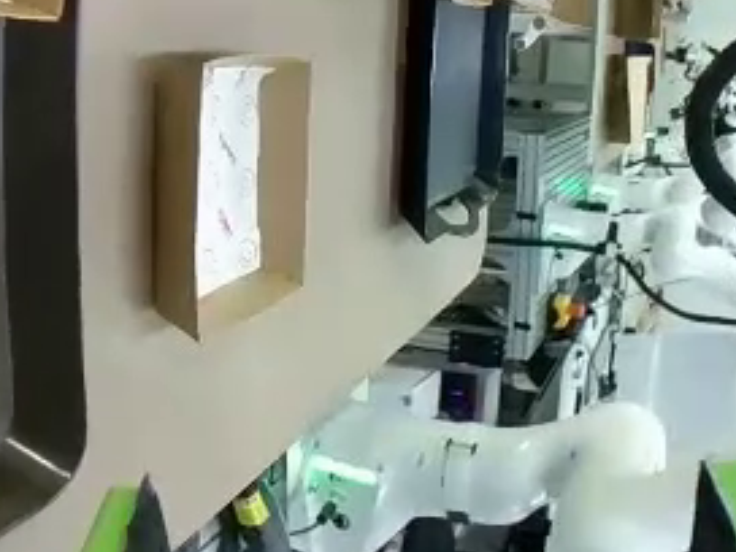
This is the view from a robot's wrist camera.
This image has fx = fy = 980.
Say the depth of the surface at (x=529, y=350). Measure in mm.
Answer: 2762
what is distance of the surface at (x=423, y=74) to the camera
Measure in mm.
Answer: 848
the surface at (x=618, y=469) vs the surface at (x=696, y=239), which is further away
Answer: surface at (x=696, y=239)
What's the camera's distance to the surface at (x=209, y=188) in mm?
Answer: 552
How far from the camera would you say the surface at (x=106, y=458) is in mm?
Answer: 486
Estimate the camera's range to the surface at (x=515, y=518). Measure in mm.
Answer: 1092
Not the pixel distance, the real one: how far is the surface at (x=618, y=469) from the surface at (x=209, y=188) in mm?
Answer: 647
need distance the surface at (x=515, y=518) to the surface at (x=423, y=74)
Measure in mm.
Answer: 529
